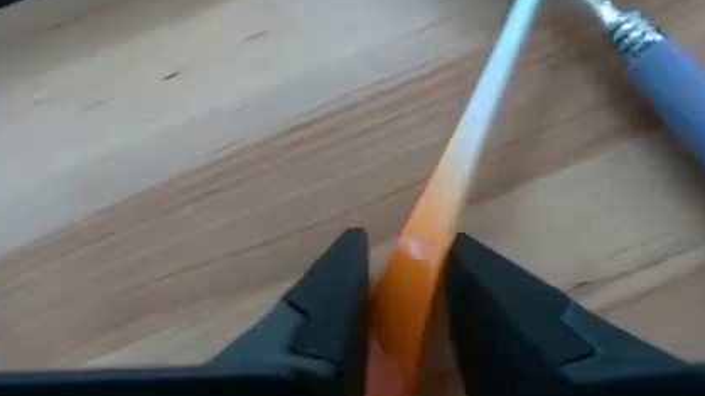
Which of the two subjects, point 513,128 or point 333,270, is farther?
point 513,128

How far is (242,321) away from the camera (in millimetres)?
117

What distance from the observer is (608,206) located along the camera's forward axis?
0.366 ft

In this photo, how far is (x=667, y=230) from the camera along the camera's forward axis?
10.9cm

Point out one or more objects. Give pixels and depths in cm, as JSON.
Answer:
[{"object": "red-handled spoon", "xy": [495, 91], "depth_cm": 10.6}]

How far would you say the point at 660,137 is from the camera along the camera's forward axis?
0.371 feet

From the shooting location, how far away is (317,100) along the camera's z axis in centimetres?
12.7

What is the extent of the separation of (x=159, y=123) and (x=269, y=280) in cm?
4.8

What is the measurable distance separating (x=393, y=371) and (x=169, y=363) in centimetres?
5.0

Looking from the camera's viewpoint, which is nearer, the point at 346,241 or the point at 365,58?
the point at 346,241

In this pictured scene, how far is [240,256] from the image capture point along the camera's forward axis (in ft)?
0.397

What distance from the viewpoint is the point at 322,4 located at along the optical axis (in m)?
0.134

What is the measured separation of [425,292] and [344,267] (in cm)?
1.8

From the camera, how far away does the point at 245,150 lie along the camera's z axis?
5.00 inches

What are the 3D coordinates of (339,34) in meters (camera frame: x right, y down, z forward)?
(-0.003, -0.040, 0.131)

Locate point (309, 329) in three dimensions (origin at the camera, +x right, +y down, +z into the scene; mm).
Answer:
(-5, 16, 67)

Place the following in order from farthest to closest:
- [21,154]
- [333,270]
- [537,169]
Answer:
[21,154]
[537,169]
[333,270]

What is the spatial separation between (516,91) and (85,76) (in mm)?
107
